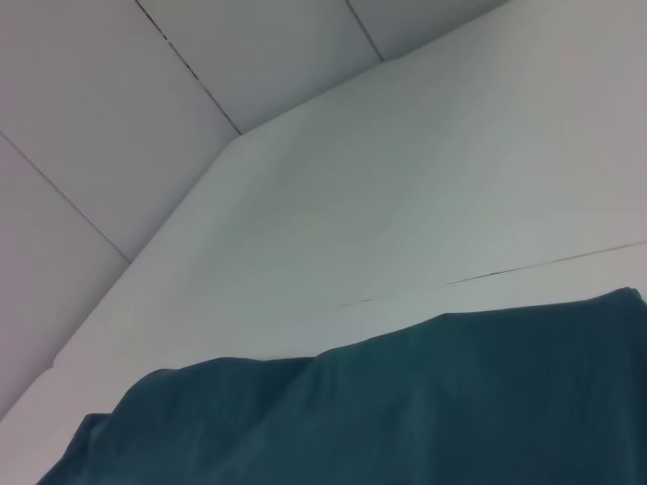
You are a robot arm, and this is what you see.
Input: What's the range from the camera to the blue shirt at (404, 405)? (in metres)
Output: The depth is 0.393 metres.
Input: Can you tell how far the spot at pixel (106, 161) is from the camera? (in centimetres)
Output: Depth: 105.1 centimetres.
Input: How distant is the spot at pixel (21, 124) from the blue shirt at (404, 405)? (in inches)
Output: About 32.1 inches.
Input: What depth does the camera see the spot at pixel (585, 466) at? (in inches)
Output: About 11.3 inches from the camera.
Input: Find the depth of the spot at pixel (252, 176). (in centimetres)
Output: Roughly 99.8 centimetres from the viewpoint.
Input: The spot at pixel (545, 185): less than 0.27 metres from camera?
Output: No.
